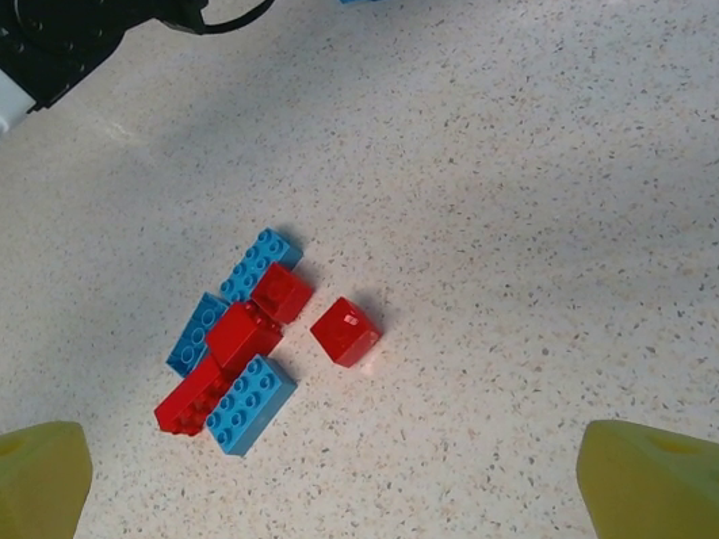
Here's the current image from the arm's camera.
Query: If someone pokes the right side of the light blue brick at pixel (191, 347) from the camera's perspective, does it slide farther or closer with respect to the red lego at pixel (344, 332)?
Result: farther
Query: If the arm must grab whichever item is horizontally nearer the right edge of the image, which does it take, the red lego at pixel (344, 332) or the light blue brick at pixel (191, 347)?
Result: the red lego
